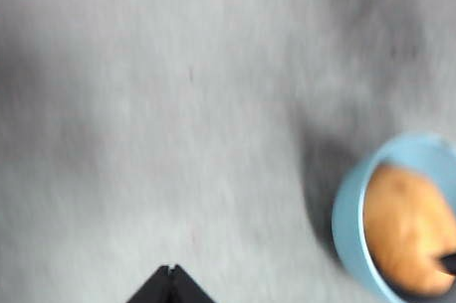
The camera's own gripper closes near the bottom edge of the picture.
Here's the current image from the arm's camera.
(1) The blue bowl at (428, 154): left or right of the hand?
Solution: Right, as far as I can tell.
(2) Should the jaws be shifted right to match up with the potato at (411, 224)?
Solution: yes
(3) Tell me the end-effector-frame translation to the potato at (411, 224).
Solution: It's 156 mm to the right, 53 mm down and 163 mm forward in the gripper's frame.
